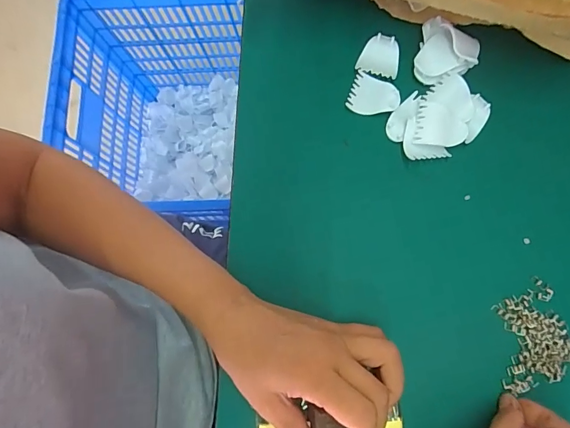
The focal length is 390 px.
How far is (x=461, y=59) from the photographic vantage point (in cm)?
33.5

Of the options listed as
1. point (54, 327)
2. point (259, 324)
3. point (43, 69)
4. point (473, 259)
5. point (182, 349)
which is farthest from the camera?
point (43, 69)

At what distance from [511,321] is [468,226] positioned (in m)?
0.085

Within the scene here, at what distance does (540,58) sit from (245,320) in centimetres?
35.2

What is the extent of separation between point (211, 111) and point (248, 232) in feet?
2.633

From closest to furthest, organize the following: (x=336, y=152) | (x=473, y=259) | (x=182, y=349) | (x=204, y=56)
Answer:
(x=473, y=259) < (x=336, y=152) < (x=182, y=349) < (x=204, y=56)

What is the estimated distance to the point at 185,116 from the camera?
42.34 inches

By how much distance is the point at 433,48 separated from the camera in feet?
1.141

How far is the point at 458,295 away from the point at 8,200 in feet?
1.208

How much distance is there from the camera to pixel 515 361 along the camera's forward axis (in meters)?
0.297

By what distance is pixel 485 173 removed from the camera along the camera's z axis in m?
0.333

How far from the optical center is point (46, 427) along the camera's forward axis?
0.755 feet

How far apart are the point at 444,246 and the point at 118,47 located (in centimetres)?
91.9

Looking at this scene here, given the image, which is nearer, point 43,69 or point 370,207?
point 370,207

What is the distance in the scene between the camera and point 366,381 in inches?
10.05

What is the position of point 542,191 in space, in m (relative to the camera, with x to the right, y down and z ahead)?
(0.230, -0.020, 0.327)

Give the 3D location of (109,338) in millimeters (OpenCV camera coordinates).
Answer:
(-128, 92, 300)

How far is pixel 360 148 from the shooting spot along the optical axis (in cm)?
35.1

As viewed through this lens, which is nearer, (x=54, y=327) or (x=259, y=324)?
(x=54, y=327)

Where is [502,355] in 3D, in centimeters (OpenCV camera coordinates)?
(17.6, 11.5, 30.0)

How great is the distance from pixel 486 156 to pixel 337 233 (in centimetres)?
15.1

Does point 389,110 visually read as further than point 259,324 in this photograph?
Yes

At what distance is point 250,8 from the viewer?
1.263 feet
